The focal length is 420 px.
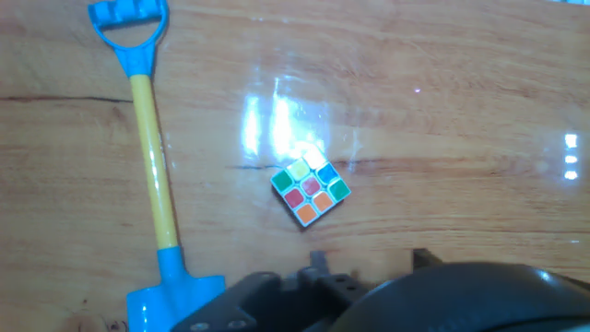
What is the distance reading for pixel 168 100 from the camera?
441 mm

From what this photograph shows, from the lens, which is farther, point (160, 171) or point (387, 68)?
point (387, 68)

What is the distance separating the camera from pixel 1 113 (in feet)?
1.419

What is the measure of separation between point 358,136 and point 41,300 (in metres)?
0.366

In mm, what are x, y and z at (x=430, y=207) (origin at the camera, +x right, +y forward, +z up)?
(139, 445, -43)

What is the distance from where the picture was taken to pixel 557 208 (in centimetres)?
44.9

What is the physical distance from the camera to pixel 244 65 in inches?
17.57

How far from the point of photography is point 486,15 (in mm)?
461

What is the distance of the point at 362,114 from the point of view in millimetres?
449

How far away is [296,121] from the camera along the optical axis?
1.461 ft

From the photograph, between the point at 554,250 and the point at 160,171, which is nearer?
the point at 160,171

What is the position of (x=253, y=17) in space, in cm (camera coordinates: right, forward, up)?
(-5.1, 45.0, 16.1)

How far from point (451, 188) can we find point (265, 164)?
0.658ft

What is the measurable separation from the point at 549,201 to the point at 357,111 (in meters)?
0.228

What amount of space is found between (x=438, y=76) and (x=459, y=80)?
2.4 cm

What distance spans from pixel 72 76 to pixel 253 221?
24.3 centimetres

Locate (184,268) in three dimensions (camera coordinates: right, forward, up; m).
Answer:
(-0.116, 0.417, -0.101)

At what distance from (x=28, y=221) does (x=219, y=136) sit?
213mm

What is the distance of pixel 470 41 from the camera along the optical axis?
45.8 centimetres

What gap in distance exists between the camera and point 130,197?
433 millimetres
